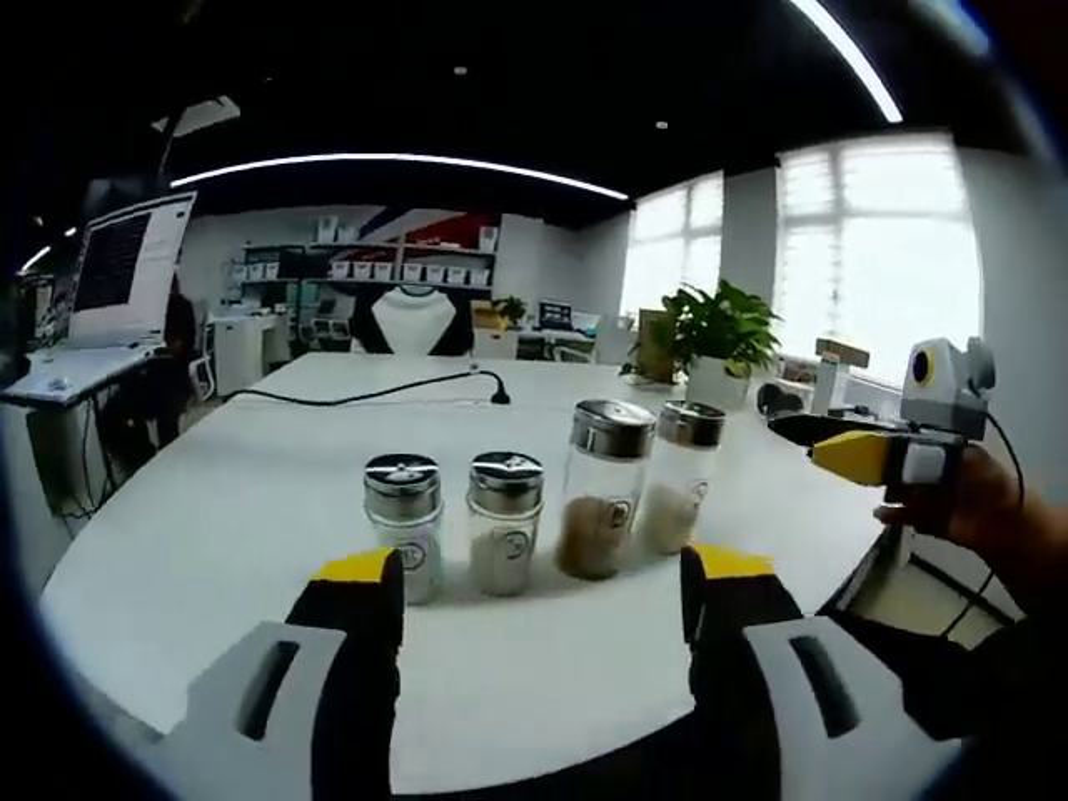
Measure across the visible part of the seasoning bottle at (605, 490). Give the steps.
Real size ≈ 4.7 cm
Edges: (566, 482), (638, 497)
Size in the image = √((638 − 566)² + (497 − 482)²) = 74 px
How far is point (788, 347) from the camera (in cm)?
209.1
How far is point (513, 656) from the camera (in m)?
0.152
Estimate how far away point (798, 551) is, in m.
0.247
